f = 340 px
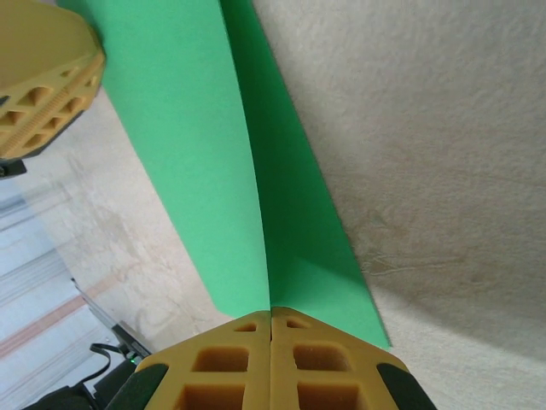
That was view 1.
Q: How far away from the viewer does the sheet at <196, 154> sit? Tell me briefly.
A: About 12.0 centimeters from the camera.
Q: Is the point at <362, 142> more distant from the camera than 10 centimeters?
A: no
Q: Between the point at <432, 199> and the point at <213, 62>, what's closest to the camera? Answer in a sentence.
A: The point at <432, 199> is closer to the camera.
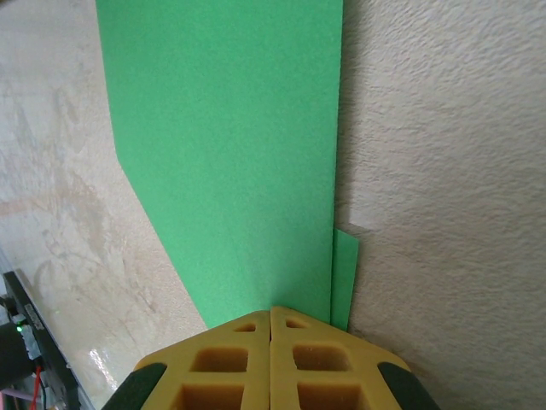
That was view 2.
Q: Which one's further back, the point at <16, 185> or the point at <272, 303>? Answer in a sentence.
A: It would be the point at <16, 185>.
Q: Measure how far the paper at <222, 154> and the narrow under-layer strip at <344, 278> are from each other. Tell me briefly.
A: Just about 4.6 centimeters.
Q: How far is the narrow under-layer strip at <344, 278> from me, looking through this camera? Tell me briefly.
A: Depth: 7.4 centimeters.
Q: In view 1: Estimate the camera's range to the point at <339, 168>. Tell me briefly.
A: 8.2 centimeters or so.
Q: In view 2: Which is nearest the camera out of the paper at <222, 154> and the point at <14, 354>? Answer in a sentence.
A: That's the paper at <222, 154>.
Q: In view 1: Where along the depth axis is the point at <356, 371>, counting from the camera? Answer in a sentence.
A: I'd estimate 6.1 centimeters.
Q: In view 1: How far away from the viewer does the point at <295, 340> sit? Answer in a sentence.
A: It's 7.2 centimeters away.
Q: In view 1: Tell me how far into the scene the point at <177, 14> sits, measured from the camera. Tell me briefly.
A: Roughly 9.2 centimeters.
